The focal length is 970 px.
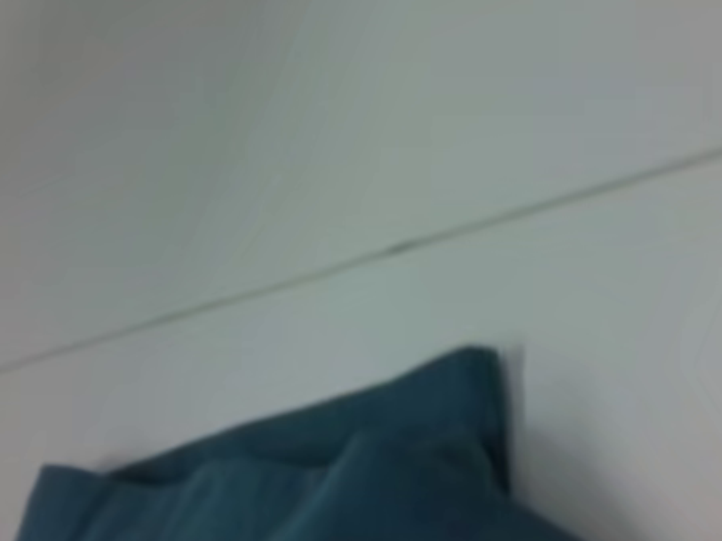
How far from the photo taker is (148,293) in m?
0.51

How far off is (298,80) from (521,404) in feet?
0.91

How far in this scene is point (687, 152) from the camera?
14.06 inches

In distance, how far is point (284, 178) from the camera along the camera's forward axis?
1.640ft

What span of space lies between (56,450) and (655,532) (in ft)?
0.99

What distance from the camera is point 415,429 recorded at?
346 mm

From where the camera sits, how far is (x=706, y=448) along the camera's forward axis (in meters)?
0.29

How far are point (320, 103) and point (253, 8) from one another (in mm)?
150

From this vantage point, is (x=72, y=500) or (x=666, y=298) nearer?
(x=666, y=298)

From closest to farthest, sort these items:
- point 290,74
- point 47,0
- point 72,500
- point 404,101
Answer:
point 72,500 < point 404,101 < point 290,74 < point 47,0

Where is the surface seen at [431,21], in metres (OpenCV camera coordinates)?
(0.037, -0.130, 0.505)

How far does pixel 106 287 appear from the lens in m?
0.54

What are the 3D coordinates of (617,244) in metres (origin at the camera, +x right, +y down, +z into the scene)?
(0.092, -0.010, 0.351)

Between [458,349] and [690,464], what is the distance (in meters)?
0.10

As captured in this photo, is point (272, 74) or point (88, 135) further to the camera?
point (88, 135)

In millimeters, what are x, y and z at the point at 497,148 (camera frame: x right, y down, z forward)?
(59, -53, 418)

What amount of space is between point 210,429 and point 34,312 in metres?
0.20

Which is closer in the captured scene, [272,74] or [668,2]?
[668,2]

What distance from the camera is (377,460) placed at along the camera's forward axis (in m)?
0.28

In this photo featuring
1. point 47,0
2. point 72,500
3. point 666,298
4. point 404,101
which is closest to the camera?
point 666,298

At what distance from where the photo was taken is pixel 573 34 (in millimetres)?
433

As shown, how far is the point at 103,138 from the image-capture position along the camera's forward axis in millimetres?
655
